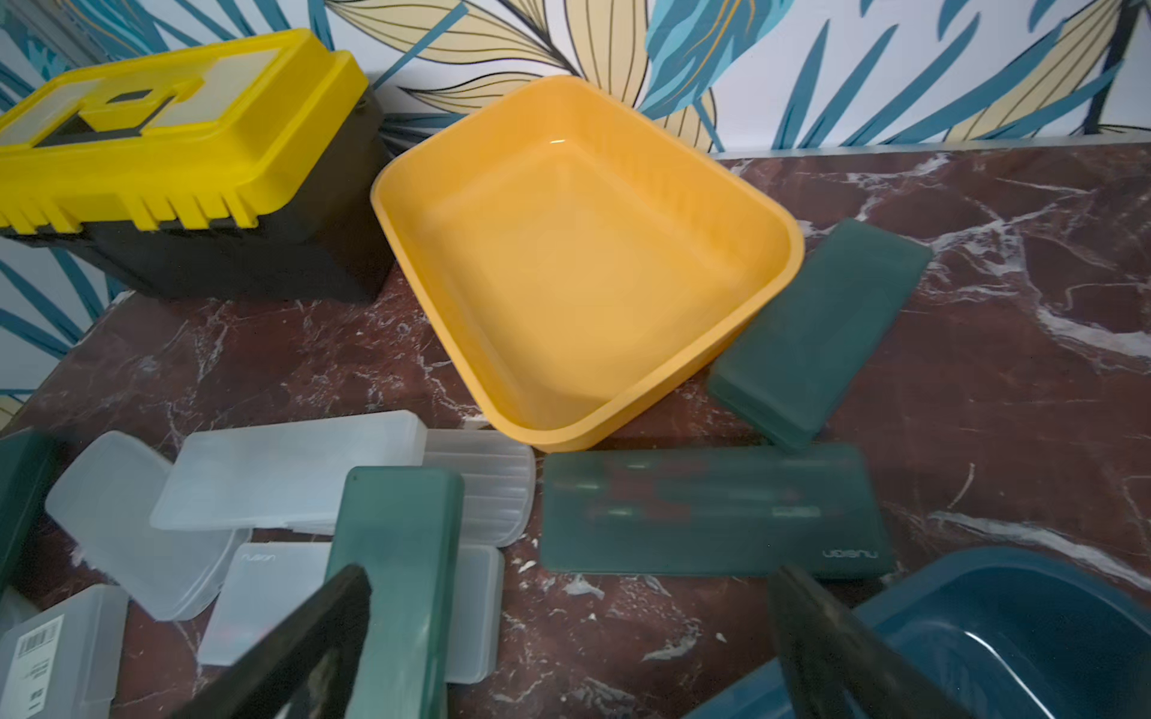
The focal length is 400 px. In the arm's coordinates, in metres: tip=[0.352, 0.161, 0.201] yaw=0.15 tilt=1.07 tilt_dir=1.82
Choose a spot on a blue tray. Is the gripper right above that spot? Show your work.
Blue tray: at (1029, 640)
Going straight down, the gripper lands at: (621, 626)
Gap right in the picture ~ 0.201 m
Gap up in the picture ~ -0.005 m
Picture right, in the arm's axes = (cos(yaw), sin(yaw)) = (cos(0.15), sin(0.15)) = (0.989, 0.149)
Picture up, in the arm's axes = (-sin(yaw), cos(yaw)) = (-0.149, 0.989)
Move = gap right * picture right + gap up * picture up = 0.201 * (0.989, 0.149) + (-0.005) * (-0.149, 0.989) = (0.200, 0.025) m
Goal = tip + move = (0.352, 0.161) + (0.200, 0.025) = (0.552, 0.186) m
Length of the move = sqrt(0.200**2 + 0.025**2) = 0.202 m
Lined up (within 0.02 m)? 0.202 >= 0.02, so no
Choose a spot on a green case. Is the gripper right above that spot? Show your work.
Green case: at (785, 370)
Going straight down, the gripper lands at: (621, 626)
Gap right in the picture ~ 0.115 m
Gap up in the picture ~ 0.125 m
Picture right, in the arm's axes = (cos(yaw), sin(yaw)) = (cos(0.15), sin(0.15)) = (0.989, 0.149)
Picture up, in the arm's axes = (-sin(yaw), cos(yaw)) = (-0.149, 0.989)
Move = gap right * picture right + gap up * picture up = 0.115 * (0.989, 0.149) + 0.125 * (-0.149, 0.989) = (0.095, 0.141) m
Goal = tip + move = (0.352, 0.161) + (0.095, 0.141) = (0.447, 0.302) m
Length of the move = sqrt(0.095**2 + 0.141**2) = 0.170 m
Lined up (within 0.02 m)? 0.170 >= 0.02, so no
